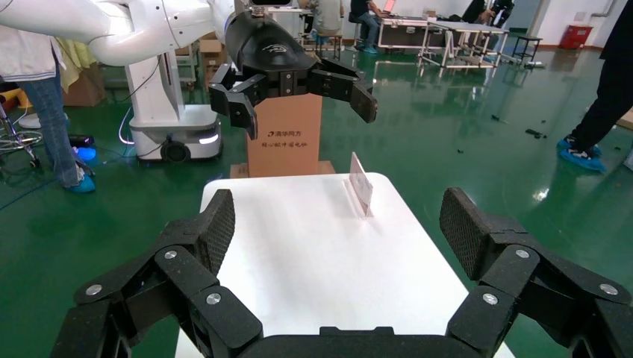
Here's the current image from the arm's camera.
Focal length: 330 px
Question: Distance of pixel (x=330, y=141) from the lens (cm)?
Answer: 278.2 centimeters

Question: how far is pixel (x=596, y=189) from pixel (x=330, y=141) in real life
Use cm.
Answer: 194.5 centimeters

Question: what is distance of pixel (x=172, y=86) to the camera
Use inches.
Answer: 80.8 inches

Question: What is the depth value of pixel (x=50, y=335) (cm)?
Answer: 119.0 centimeters

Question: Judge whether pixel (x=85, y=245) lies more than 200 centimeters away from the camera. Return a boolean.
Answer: False

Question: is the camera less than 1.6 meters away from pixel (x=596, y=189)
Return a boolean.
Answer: False

